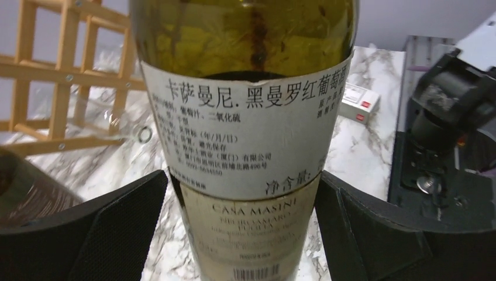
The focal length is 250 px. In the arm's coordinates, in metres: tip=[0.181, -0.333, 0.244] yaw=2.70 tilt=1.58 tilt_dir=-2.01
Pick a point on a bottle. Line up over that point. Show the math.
Bottle: at (245, 58)
Spot straight below the gripper: (264, 274)
Gap right in the image: about 0.016 m (measured in the arm's xy plane; from this camera angle, the point appears left of the landing spot)
Gap up in the image: about -0.027 m (measured in the arm's xy plane; from this camera angle, the point appears above the landing spot)
Image right, in the arm's axes = (cos(yaw), sin(yaw)) = (cos(2.70), sin(2.70)) = (-0.904, 0.427)
Image up, in the arm's axes = (-sin(yaw), cos(yaw)) = (-0.427, -0.904)
Move = gap right * image right + gap up * image up = 0.016 * (-0.904, 0.427) + (-0.027) * (-0.427, -0.904) = (-0.003, 0.031) m
Goal = tip + move = (0.181, -0.333) + (-0.003, 0.031) = (0.178, -0.302) m
Length of the move = sqrt((-0.003)^2 + 0.031^2) = 0.031 m
Lined up already (within 0.02 m)? 0.031 >= 0.02, so no
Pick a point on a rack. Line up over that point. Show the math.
Rack: at (21, 68)
Spot straight below the gripper: (264, 274)
Gap right in the image: about -0.278 m
Gap up in the image: about 0.190 m
Image right, in the arm's axes = (cos(yaw), sin(yaw)) = (cos(2.70), sin(2.70)) = (-0.904, 0.427)
Image up, in the arm's axes = (-sin(yaw), cos(yaw)) = (-0.427, -0.904)
Move = gap right * image right + gap up * image up = -0.278 * (-0.904, 0.427) + 0.190 * (-0.427, -0.904) = (0.170, -0.290) m
Goal = tip + move = (0.181, -0.333) + (0.170, -0.290) = (0.351, -0.623) m
Length of the move = sqrt(0.170^2 + (-0.290)^2) = 0.336 m
Lined up already (within 0.02 m)? 0.336 >= 0.02, so no
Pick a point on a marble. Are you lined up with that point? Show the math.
Marble: at (95, 170)
Spot straight below the gripper: (264, 274)
Gap right in the image: about -0.298 m
Gap up in the image: about 0.179 m
Image right, in the arm's axes = (cos(yaw), sin(yaw)) = (cos(2.70), sin(2.70)) = (-0.904, 0.427)
Image up, in the arm's axes = (-sin(yaw), cos(yaw)) = (-0.427, -0.904)
Move = gap right * image right + gap up * image up = -0.298 * (-0.904, 0.427) + 0.179 * (-0.427, -0.904) = (0.193, -0.289) m
Goal = tip + move = (0.181, -0.333) + (0.193, -0.289) = (0.374, -0.622) m
Length of the move = sqrt(0.193^2 + (-0.289)^2) = 0.348 m
Lined up (within 0.02 m)? 0.348 >= 0.02, so no
